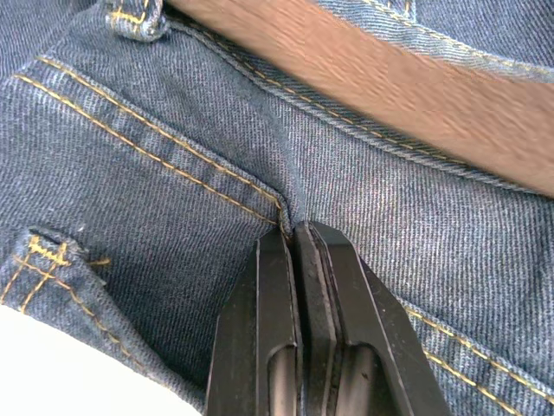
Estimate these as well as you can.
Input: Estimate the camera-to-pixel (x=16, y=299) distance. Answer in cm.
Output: 7.9
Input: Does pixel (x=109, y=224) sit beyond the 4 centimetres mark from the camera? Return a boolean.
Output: True
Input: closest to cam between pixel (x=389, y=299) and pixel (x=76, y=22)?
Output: pixel (x=389, y=299)
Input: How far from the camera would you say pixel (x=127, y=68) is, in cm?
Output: 9.5
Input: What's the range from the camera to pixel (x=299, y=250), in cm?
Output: 8.0
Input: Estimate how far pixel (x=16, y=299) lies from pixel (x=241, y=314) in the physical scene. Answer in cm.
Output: 5.8
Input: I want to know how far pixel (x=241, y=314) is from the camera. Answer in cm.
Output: 6.2
